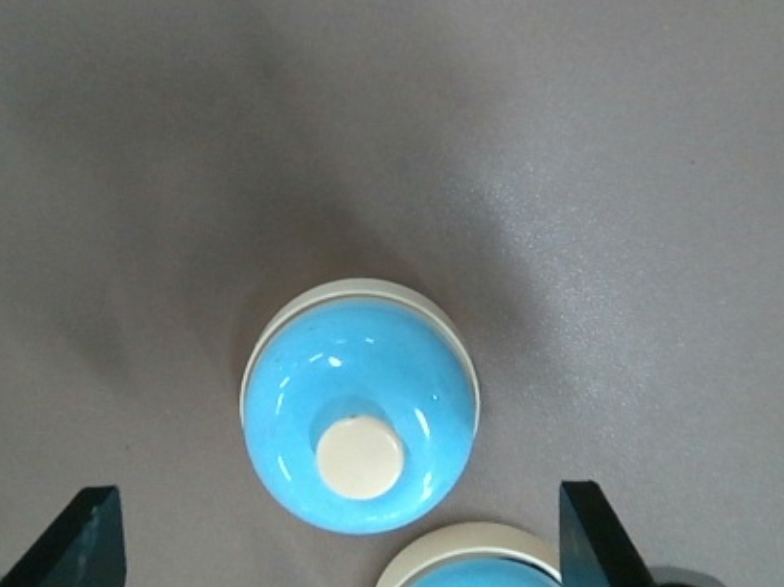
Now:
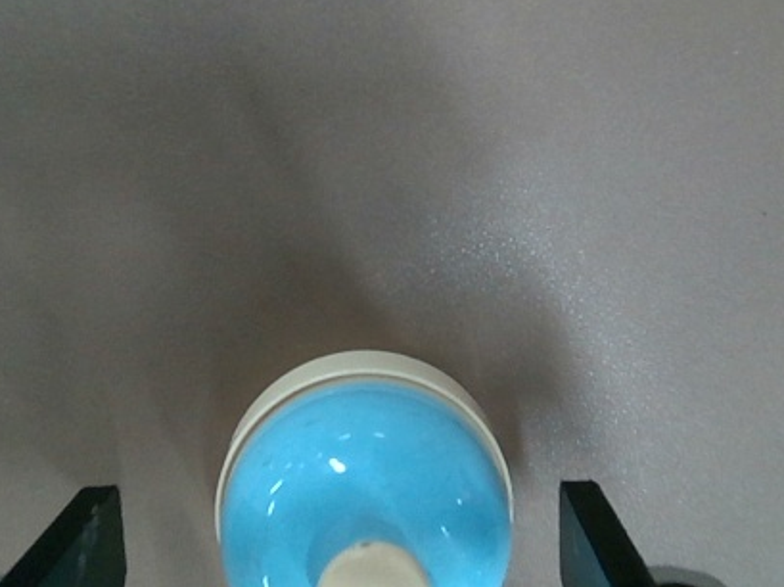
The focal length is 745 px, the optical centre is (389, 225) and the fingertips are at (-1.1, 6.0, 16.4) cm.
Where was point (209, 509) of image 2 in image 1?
[235, 402]
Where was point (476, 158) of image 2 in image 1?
[452, 121]
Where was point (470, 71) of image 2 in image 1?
[447, 48]
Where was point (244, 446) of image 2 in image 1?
[263, 349]
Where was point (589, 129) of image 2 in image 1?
[545, 94]
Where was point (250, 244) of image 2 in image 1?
[266, 192]
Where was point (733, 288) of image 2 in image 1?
[666, 225]
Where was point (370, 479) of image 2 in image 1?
[359, 371]
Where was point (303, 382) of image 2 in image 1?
[310, 301]
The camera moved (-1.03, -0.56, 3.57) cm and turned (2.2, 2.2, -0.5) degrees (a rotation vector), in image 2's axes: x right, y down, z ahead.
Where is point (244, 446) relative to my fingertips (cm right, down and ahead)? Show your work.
Same point in image 1: (263, 349)
Lens distortion: small
Corrected for the turn = (263, 349) rotated by (-2.2, -2.2, 0.5) degrees = (231, 378)
Parallax in y = 378 − 446 = -68 px
Pixels from centre = 378 − 225 = 153 px
Depth = (focal length × move down − pixels from centre × move ahead) ÷ parallax = (745 × (-0.56) − 153 × 3.57) ÷ (-68) = (-417.2 − 546.21) ÷ (-68) = -963.41 ÷ (-68) = 14.2 cm
Right of the camera = (x − centre x) × depth ÷ focal length = (244 − 389) × 14.2 ÷ 745 = -2.8 cm
Down from the camera = (y − centre y) × depth ÷ focal length = (446 − 225) × 14.2 ÷ 745 = 4.2 cm
Offset = (right, down, depth) − fingertips = (-2.8, 4.2, 14.2) − (-1.1, 6.0, 16.4) = (-1.7, -1.8, -2.2) cm
If I closed now, would that point be between the fingertips? no
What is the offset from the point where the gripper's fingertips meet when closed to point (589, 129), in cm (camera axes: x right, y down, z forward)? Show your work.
Same point in image 1: (545, 94)
Lens distortion: small
Corrected for the turn = (545, 94) rotated by (-2.2, -2.2, 0.5) degrees = (516, 125)
Parallax in x = 516 − 589 = -73 px
Pixels from centre = 516 − 389 = 127 px
Depth = (focal length × move right − pixels from centre × move ahead) ÷ parallax = (745 × (-1.03) − 127 × 3.57) ÷ (-73) = (-767.35 − 453.39) ÷ (-73) = -1220.74 ÷ (-73) = 16.7 cm
Right of the camera = (x − centre x) × depth ÷ focal length = (589 − 389) × 16.7 ÷ 745 = 4.5 cm
Down from the camera = (y − centre y) × depth ÷ focal length = (129 − 225) × 16.7 ÷ 745 = -2.2 cm
Offset = (right, down, depth) − fingertips = (4.5, -2.2, 16.7) − (-1.1, 6.0, 16.4) = (5.6, -8.2, 0.3) cm
If I closed now, would that point be between the fingertips? no
